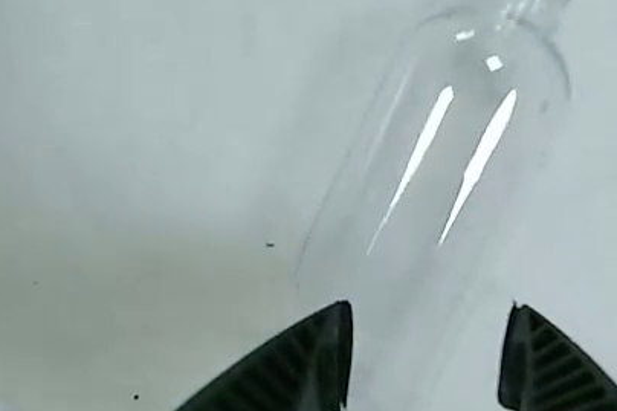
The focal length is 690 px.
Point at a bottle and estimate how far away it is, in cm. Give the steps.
Pixel: (465, 113)
Edges: (354, 141), (510, 217)
Size in pixels = √((510 - 354)² + (217 - 141)²) = 174 px
Actual size ≈ 4.8 cm
Distance from the camera = focal length × actual size / size in pixels = 690 × 4.8 / 174 = 19.0 cm
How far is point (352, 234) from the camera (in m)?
0.187
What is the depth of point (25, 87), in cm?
17.7
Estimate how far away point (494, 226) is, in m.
0.190
